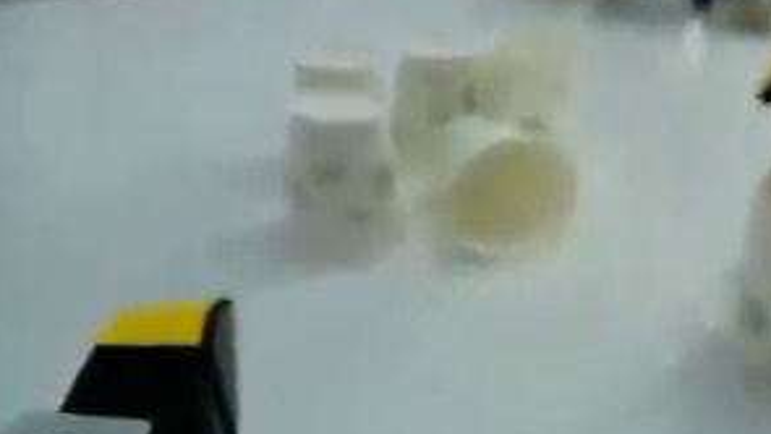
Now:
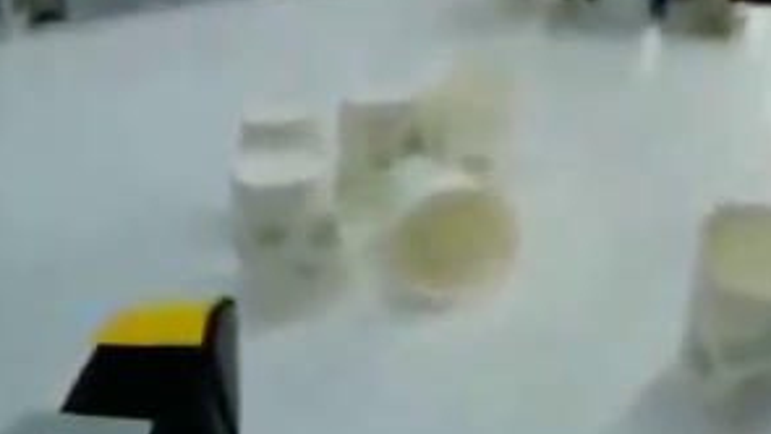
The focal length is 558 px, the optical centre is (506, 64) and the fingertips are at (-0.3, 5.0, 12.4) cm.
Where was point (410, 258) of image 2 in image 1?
[462, 213]
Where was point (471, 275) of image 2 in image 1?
[522, 234]
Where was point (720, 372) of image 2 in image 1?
out of view
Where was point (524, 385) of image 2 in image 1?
[574, 340]
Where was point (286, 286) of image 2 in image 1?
[337, 231]
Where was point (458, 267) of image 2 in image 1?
[510, 225]
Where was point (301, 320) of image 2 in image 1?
[351, 266]
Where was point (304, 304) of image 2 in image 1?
[355, 250]
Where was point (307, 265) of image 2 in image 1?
[361, 211]
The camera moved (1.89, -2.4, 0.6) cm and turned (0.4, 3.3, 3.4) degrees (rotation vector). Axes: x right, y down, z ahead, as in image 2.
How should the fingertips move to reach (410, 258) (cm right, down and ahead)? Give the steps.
In image 1: (462, 213)
Lens distortion: too large to triangulate
Depth: about 28.9 cm
Right of the camera: about -5.3 cm
Down from the camera: about 10.6 cm
Offset = (right, down, depth) - fingertips = (-5.3, 10.6, 28.9) - (-0.3, 5.0, 12.4) = (-5.0, 5.6, 16.5) cm
Between the fingers? no
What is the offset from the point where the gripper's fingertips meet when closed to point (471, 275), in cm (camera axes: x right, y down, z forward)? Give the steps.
In image 1: (522, 234)
Lens distortion: too large to triangulate
Depth: about 30.7 cm
Right of the camera: about -2.0 cm
Down from the camera: about 12.3 cm
Offset = (right, down, depth) - fingertips = (-2.0, 12.3, 30.7) - (-0.3, 5.0, 12.4) = (-1.7, 7.3, 18.3) cm
Between the fingers? no
